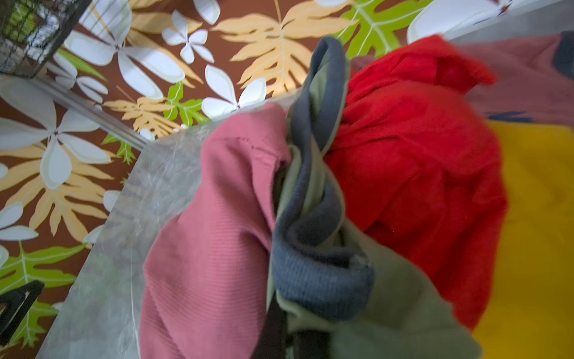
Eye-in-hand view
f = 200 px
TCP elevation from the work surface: 16 centimetres
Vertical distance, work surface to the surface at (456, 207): 8 centimetres
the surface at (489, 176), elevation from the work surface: 8 centimetres
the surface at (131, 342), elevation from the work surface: 0 centimetres
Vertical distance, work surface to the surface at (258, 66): 6 centimetres
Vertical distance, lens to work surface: 25 centimetres
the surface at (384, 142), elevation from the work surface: 12 centimetres
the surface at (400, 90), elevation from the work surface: 13 centimetres
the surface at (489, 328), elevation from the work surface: 4 centimetres
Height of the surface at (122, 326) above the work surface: 0 centimetres
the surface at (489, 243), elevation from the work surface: 6 centimetres
